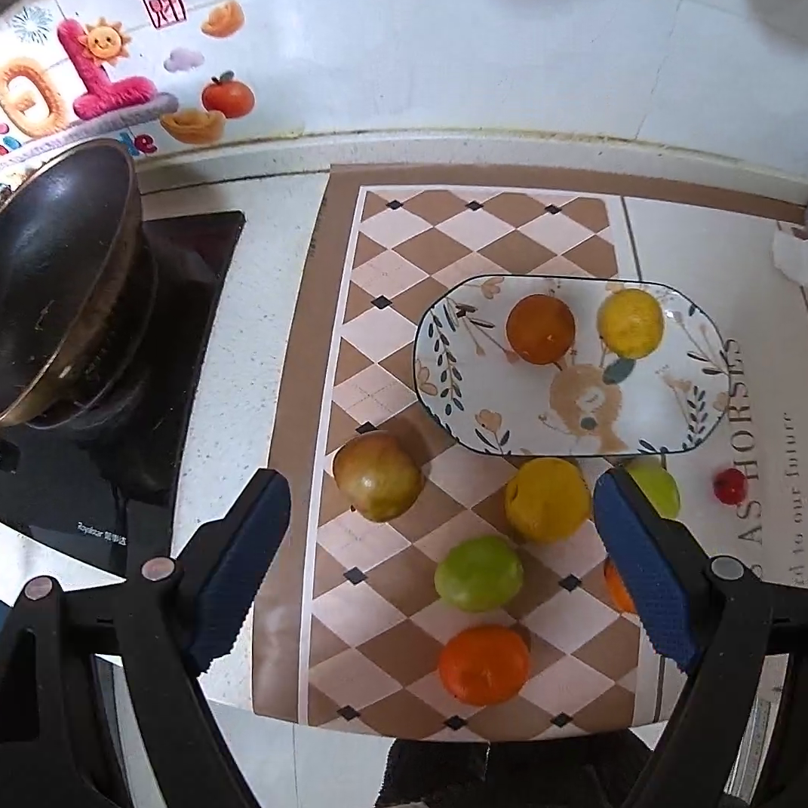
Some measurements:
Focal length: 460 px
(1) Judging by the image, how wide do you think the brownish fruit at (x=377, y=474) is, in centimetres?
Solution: 5.5
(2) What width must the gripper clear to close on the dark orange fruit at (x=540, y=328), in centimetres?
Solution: 5.5
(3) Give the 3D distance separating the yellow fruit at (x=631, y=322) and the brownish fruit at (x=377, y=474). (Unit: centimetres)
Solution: 22.5
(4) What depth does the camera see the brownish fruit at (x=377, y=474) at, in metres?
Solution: 0.302
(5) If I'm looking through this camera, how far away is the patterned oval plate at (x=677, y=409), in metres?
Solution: 0.361
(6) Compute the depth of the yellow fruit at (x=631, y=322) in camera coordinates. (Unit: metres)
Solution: 0.346
